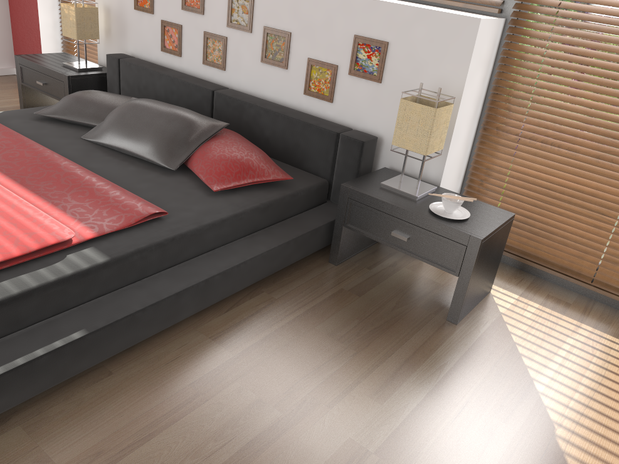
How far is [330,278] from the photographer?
2.63 meters

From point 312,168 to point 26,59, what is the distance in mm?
2471

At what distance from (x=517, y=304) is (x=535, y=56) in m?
1.17

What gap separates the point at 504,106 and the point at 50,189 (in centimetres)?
214

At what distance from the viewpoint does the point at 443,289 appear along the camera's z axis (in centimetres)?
268

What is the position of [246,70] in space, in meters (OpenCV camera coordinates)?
(-0.38, -0.97, 3.34)

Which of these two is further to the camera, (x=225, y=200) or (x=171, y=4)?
(x=171, y=4)

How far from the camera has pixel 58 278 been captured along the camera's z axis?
1829mm

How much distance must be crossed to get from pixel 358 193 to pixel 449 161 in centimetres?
54

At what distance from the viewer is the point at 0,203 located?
2.13 metres

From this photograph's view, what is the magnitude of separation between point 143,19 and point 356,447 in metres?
3.20

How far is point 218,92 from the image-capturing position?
3.27 m

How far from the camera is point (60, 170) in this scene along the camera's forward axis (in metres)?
2.51

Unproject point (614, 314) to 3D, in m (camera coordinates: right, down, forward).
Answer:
(1.46, 0.40, 2.66)

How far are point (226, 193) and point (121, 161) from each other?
618mm

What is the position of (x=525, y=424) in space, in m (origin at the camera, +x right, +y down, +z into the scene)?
(0.75, 0.67, 1.93)

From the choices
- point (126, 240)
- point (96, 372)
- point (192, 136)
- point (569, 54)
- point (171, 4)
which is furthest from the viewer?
point (171, 4)

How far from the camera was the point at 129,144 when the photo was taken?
2.84 m

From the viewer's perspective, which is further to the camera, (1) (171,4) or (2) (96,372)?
(1) (171,4)

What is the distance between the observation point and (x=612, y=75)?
241 centimetres

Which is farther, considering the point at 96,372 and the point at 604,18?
the point at 604,18

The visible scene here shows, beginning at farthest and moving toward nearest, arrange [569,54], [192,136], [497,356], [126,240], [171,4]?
1. [171,4]
2. [192,136]
3. [569,54]
4. [497,356]
5. [126,240]

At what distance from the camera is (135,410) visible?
177 centimetres
